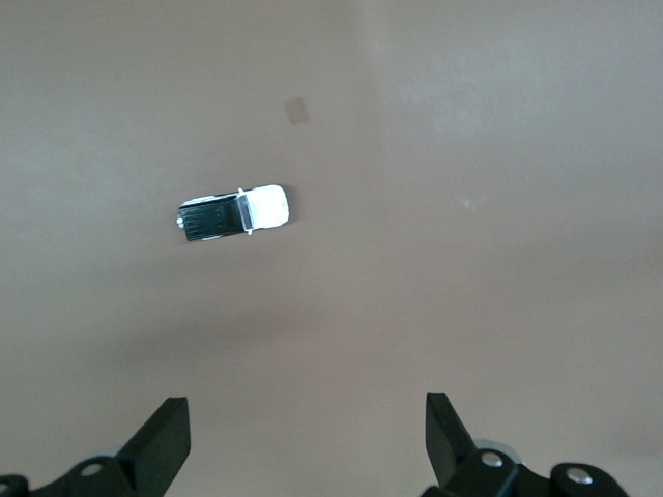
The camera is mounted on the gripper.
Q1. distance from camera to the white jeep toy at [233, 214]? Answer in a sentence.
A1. It's about 48.2 cm away.

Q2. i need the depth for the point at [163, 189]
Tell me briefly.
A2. 51.4 cm.

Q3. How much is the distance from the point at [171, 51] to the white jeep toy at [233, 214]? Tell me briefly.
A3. Straight line: 21.1 cm.

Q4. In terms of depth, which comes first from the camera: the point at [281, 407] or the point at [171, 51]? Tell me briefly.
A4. The point at [171, 51], I think.

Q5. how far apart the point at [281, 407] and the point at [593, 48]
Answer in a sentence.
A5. They're about 62.2 cm apart.

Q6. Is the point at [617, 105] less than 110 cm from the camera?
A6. Yes.

